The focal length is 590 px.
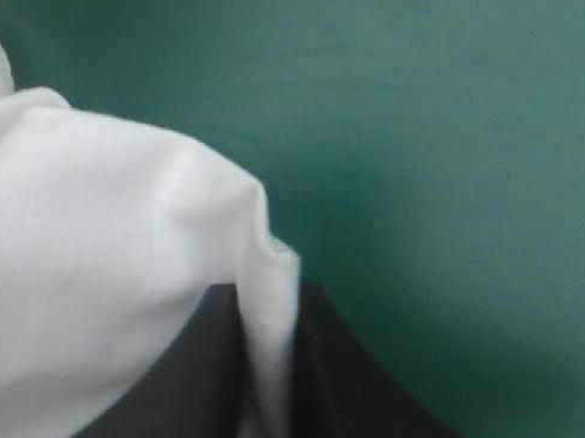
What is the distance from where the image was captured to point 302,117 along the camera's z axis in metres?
0.131

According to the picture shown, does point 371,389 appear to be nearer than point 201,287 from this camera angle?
Yes

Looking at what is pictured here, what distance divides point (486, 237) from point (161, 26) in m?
0.087

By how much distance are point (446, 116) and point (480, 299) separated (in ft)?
0.131

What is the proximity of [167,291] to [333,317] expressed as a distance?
0.045 m

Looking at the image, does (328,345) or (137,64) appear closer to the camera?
(328,345)

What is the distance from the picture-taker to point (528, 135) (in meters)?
0.128

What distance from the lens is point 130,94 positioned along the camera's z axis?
13.4 cm

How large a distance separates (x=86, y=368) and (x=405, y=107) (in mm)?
93

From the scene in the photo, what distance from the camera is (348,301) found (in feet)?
0.435

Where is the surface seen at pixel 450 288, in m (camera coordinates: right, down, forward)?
(0.034, 0.015, 0.131)

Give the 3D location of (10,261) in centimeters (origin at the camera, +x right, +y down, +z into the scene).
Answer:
(-6.4, 1.0, 13.2)

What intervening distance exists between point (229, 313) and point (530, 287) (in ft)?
0.216

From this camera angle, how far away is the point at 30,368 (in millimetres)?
134

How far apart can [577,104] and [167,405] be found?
0.338 ft

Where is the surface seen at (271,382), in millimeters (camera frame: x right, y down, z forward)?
(-4, 31, 116)

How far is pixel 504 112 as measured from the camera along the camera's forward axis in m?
0.128

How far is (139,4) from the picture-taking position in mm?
133

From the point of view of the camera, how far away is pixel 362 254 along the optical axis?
0.433 ft

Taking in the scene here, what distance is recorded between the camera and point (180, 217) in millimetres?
132

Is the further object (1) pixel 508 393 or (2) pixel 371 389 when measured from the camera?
(1) pixel 508 393
